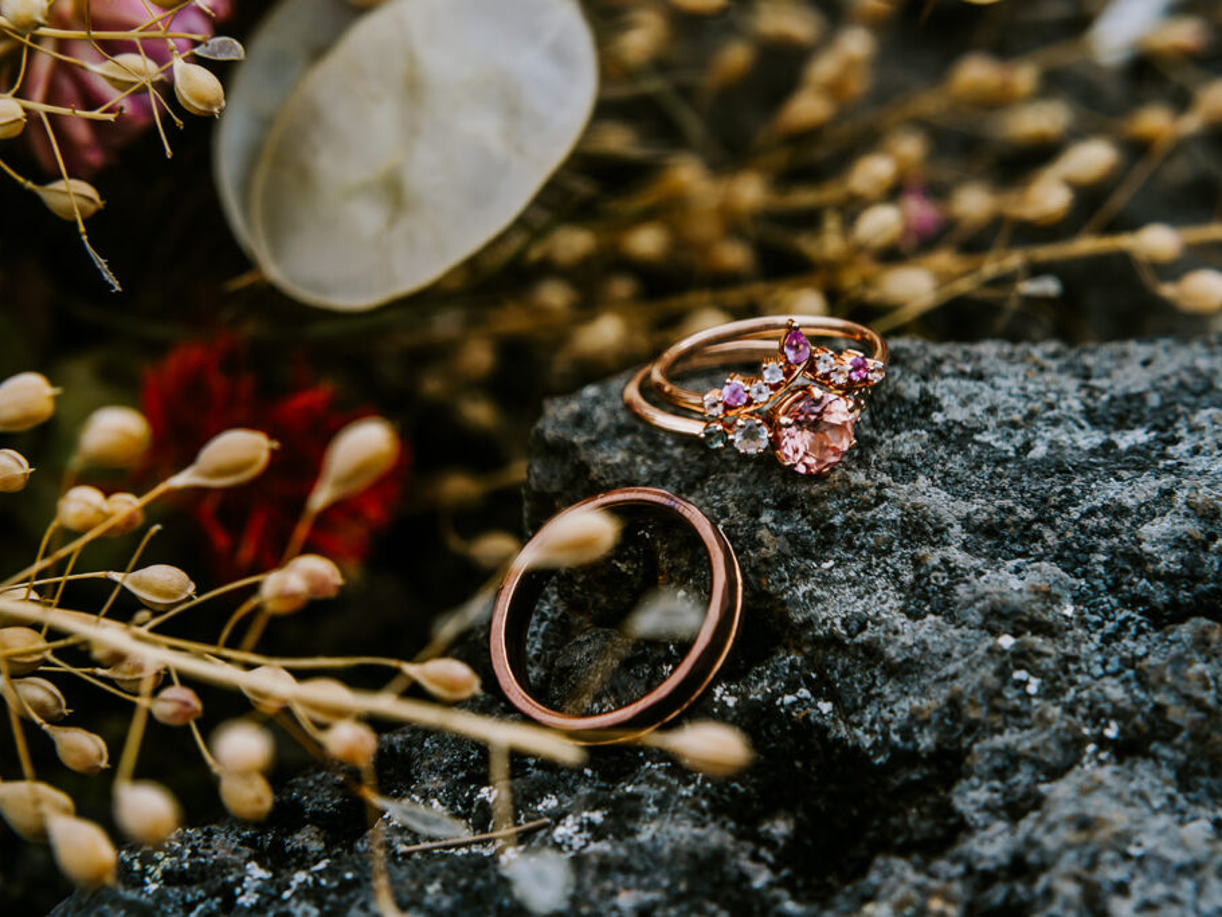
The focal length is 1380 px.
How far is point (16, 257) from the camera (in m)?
0.153
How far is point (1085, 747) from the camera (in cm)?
10.1
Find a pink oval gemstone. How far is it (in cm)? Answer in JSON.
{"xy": [814, 431], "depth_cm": 12.1}
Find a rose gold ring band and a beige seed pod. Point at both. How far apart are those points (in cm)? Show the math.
Rose gold ring band: pixel (676, 682), depth ≈ 11.1 cm
Beige seed pod: pixel (705, 747), depth ≈ 9.3 cm
Difference across the image ≈ 0.2 cm
Depth difference = 11.1 − 9.3 = 1.8 cm
Total distance = √(difference across the image² + depth difference²) = √(0.2² + 1.8²) = 1.8 cm
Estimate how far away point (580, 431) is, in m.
0.131
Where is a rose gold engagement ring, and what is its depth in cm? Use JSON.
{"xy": [771, 396], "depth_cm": 12.4}
